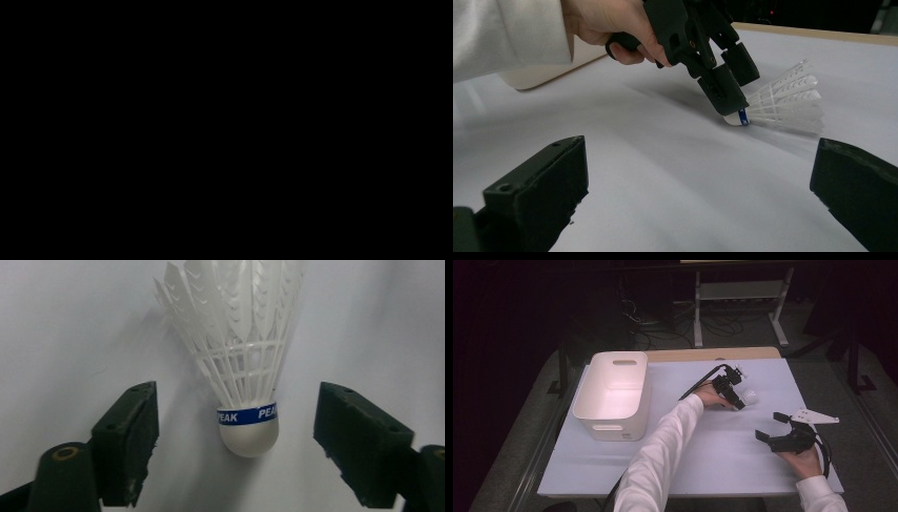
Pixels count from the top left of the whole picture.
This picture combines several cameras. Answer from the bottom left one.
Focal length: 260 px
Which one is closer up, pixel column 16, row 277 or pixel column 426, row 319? pixel column 16, row 277
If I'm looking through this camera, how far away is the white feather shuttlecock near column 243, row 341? 3.9 in
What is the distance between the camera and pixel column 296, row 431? 5.3 in
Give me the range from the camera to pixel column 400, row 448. 2.6 in
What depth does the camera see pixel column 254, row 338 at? 4.0 in
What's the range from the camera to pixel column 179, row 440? 4.9 in
